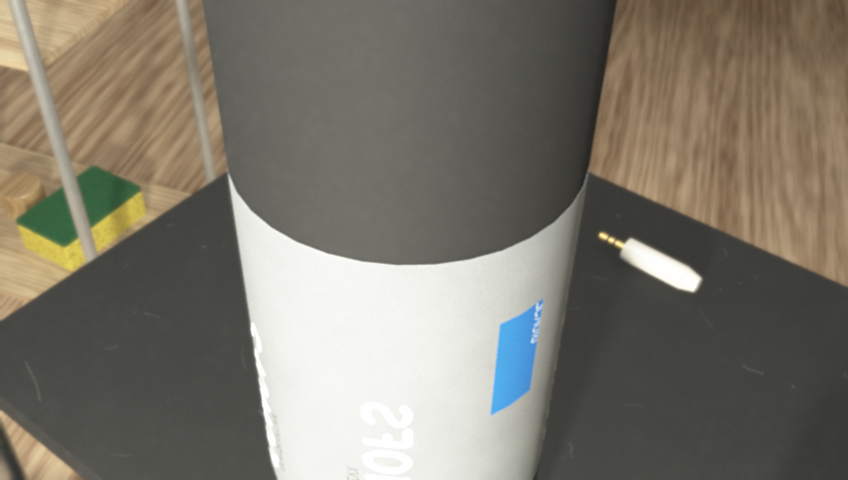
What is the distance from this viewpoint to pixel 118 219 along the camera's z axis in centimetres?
87.9

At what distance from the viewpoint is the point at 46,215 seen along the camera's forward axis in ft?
2.81

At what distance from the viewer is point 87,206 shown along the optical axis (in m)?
0.87

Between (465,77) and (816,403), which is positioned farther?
(816,403)

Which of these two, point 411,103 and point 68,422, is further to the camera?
point 68,422

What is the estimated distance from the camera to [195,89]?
0.84m

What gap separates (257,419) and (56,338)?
9.6 centimetres

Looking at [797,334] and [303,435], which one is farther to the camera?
[797,334]

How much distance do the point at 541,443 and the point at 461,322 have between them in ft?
0.30

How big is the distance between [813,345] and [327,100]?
29.0cm

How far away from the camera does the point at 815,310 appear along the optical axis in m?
0.41

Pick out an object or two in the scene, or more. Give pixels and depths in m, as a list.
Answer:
- plug (655, 263): 0.416 m

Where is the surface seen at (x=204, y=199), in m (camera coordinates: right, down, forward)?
(-0.105, -0.019, 0.456)

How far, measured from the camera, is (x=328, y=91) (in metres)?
0.17

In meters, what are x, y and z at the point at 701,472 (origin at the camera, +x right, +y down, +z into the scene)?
(0.101, 0.085, 0.347)

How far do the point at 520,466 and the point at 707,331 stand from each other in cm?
15.6

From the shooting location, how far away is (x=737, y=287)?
41.8 centimetres

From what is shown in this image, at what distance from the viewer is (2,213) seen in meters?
0.91
